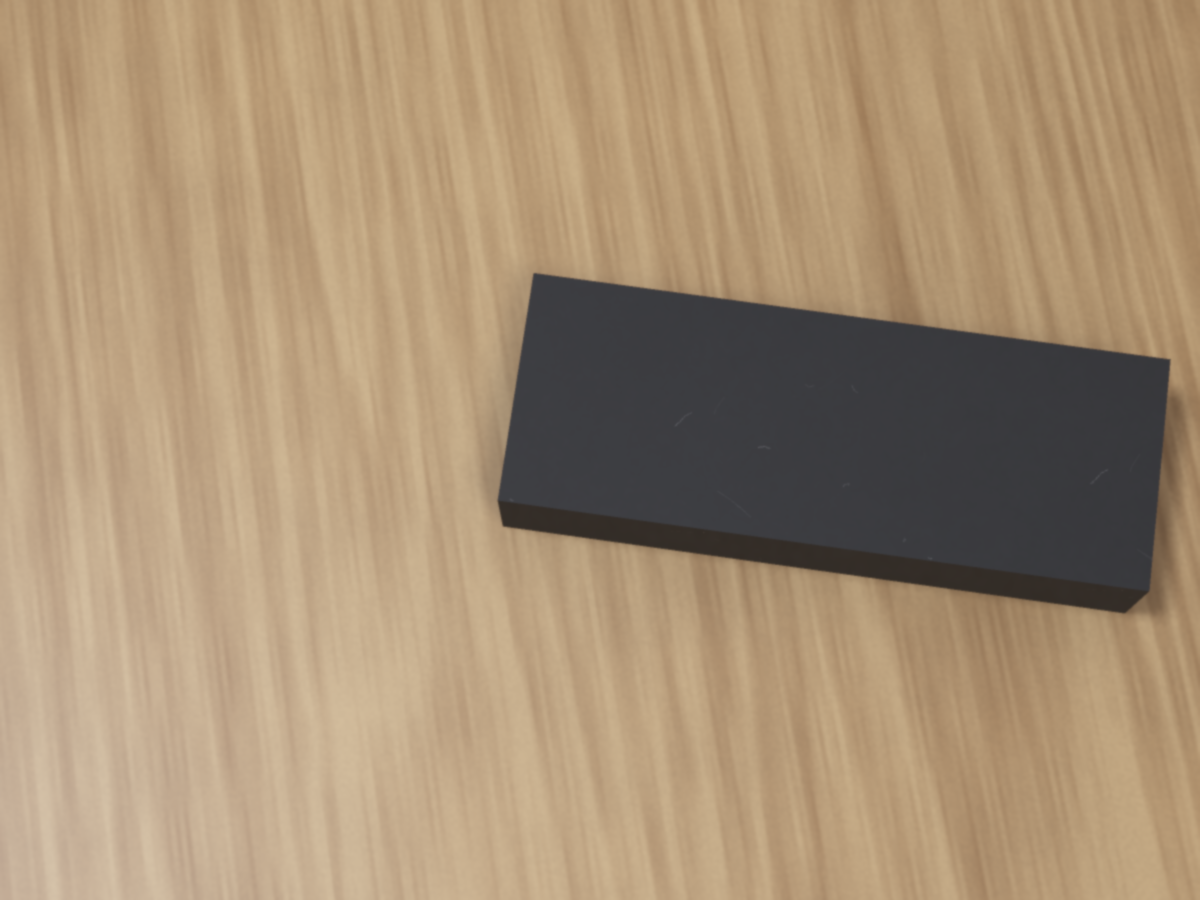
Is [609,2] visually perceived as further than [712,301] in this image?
Yes

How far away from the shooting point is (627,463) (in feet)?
1.168

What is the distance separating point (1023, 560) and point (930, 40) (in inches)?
3.50

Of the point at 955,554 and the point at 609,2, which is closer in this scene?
the point at 955,554

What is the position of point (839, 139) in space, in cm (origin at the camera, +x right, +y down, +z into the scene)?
(3.7, -4.8, 38.7)

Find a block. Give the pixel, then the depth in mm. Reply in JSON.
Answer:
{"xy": [836, 443], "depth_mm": 357}

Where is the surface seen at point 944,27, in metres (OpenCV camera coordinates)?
(0.054, -0.066, 0.391)

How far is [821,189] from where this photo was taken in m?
0.385

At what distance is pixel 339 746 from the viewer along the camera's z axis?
0.364m

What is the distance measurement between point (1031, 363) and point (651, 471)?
0.057m

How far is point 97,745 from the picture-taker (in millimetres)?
364

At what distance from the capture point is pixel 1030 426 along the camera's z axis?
0.357 meters

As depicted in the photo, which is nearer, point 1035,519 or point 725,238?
point 1035,519

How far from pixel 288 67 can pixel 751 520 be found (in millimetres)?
105

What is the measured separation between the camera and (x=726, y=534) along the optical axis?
0.355m

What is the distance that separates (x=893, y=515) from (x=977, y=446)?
1.6cm

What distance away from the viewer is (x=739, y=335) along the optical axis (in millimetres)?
361

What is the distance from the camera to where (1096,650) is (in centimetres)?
36.7
